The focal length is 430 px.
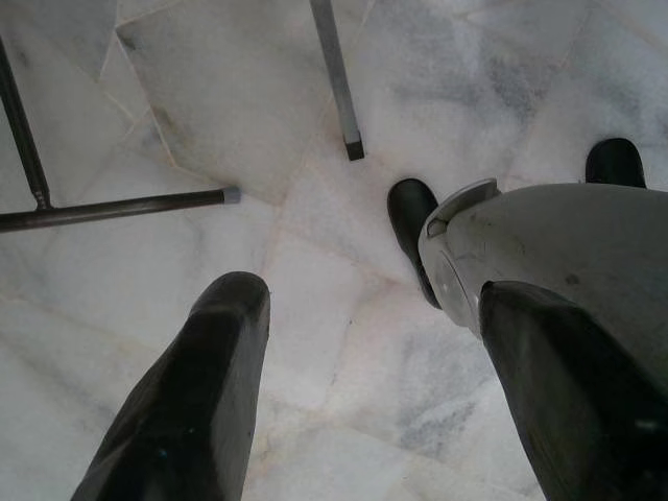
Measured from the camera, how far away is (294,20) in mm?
584

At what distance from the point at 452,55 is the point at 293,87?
223mm

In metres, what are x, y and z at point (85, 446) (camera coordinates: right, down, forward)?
(-0.439, 0.335, 0.719)

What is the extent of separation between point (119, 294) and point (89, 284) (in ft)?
0.167

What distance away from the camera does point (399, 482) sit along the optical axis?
685 millimetres

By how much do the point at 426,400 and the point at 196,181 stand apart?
483mm

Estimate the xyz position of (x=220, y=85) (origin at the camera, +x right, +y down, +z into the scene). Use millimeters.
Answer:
(-173, -236, 603)

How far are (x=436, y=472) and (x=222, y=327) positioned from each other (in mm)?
718

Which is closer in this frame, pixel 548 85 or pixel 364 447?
pixel 548 85

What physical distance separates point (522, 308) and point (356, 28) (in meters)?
0.592

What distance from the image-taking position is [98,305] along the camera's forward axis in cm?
67.0

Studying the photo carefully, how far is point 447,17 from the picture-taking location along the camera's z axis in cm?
57.5

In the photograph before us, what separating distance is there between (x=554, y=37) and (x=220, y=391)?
26.43 inches

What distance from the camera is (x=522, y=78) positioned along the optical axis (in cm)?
58.3

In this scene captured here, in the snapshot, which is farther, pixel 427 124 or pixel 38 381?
pixel 38 381

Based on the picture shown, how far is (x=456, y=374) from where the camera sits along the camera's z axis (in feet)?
2.129

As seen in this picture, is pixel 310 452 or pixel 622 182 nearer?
pixel 622 182

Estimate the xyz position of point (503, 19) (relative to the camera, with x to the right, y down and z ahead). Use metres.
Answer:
(0.218, -0.313, 0.573)

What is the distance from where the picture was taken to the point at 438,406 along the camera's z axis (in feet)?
2.162

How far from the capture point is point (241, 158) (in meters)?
0.619

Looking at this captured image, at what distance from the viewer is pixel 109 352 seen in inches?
26.87
